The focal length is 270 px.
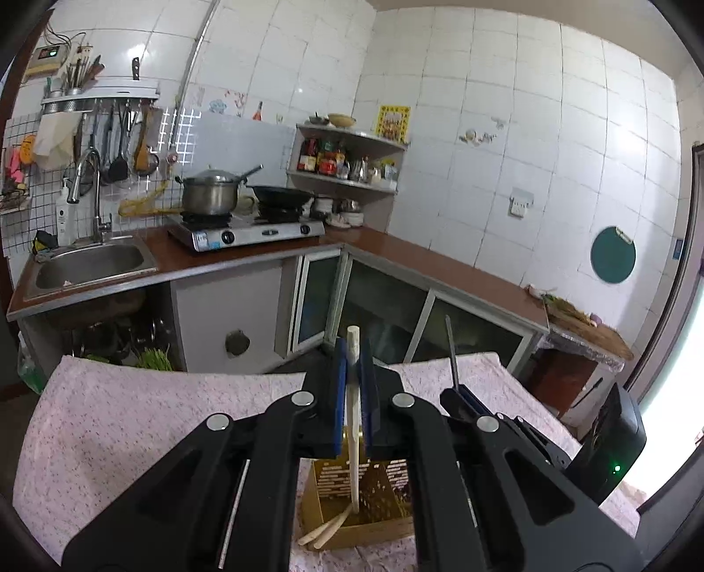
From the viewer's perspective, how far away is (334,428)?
71mm

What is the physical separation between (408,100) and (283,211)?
1237 millimetres

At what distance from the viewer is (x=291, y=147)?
158.1 cm

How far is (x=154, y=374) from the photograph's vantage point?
367 millimetres

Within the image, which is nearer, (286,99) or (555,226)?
(555,226)

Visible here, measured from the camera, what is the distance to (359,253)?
139.5 cm

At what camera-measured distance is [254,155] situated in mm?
1386

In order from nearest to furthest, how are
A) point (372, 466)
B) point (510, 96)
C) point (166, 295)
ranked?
point (372, 466) → point (166, 295) → point (510, 96)

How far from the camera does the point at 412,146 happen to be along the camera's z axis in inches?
65.22

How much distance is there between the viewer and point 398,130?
5.519 feet

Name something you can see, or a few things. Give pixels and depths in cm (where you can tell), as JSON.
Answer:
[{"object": "gold slotted holder", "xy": [334, 506], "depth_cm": 25.6}, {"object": "pale chopstick", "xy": [353, 423]}]

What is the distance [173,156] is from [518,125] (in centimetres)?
188.2

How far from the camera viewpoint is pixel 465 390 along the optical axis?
193 millimetres

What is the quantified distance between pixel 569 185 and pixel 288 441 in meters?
1.778

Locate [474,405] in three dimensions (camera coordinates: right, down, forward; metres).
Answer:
(0.095, 0.096, 0.179)

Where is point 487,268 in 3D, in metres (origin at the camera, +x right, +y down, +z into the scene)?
(0.849, -0.079, 1.554)

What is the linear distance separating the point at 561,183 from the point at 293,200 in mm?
1519

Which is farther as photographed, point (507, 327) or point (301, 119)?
point (301, 119)
